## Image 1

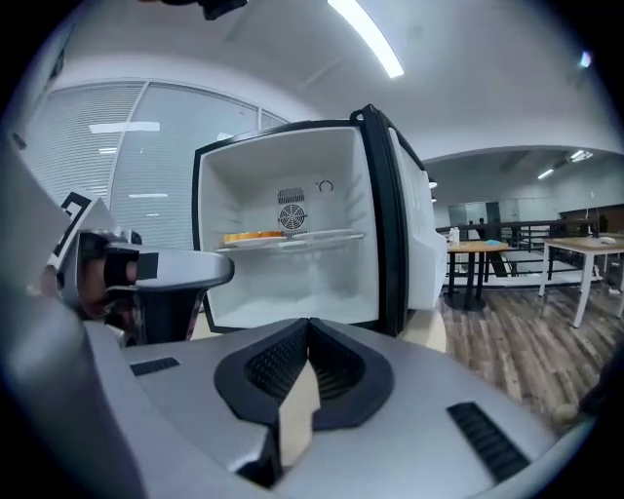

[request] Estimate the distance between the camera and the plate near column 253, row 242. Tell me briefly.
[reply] It's roughly 297 mm from the lens.
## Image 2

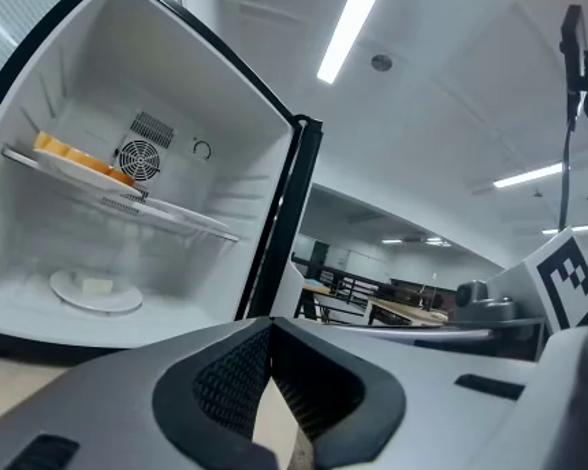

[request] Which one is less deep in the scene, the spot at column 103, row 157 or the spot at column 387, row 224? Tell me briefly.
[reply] I'd say the spot at column 103, row 157.
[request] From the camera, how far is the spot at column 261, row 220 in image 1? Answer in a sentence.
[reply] The spot at column 261, row 220 in image 1 sits about 480 mm away.
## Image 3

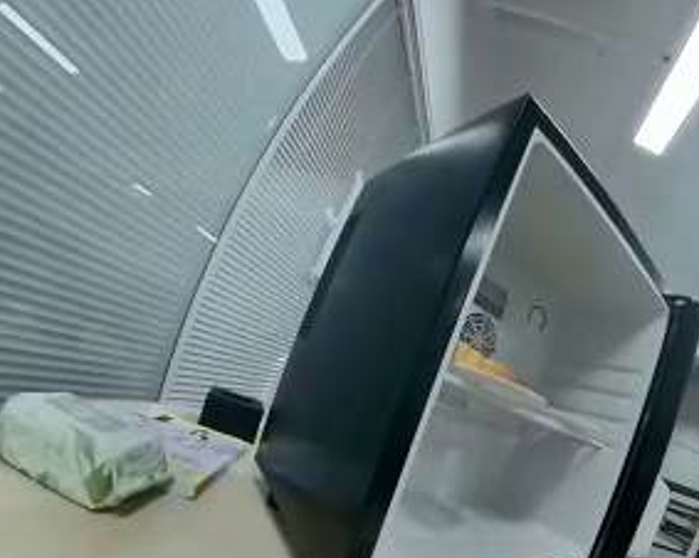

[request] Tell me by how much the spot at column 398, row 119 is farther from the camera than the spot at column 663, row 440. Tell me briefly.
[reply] About 1549 mm.
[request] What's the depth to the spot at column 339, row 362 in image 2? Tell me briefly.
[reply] Looks like 71 mm.
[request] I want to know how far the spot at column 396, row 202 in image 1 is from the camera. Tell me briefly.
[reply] Looks like 225 mm.
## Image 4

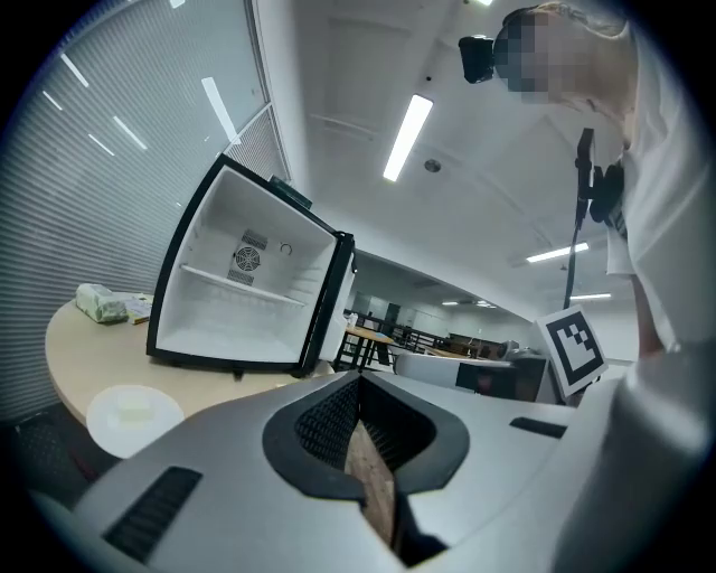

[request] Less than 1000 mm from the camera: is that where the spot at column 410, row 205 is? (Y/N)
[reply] N
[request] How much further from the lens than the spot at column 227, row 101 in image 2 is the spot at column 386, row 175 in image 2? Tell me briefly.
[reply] By about 2848 mm.
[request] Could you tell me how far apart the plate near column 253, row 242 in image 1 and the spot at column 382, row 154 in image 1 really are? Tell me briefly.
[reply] I get 303 mm.
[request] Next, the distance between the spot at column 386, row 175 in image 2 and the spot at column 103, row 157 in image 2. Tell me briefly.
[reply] Estimated: 3515 mm.
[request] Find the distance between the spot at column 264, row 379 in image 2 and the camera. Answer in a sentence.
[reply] The camera is 100 mm from the spot at column 264, row 379 in image 2.
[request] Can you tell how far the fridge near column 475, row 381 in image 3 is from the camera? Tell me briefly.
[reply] The depth is 318 mm.
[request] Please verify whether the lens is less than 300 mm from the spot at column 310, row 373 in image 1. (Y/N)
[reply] Y
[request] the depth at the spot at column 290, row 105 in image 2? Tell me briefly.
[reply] Roughly 2768 mm.
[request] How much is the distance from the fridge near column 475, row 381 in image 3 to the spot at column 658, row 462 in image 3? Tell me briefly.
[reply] About 338 mm, straight-line.
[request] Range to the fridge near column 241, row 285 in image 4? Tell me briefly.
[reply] Estimated at 376 mm.
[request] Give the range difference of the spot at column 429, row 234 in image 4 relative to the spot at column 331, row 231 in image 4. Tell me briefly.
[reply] Estimated 2685 mm.
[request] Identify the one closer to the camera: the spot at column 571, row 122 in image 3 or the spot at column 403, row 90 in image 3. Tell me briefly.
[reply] Going with the spot at column 403, row 90 in image 3.
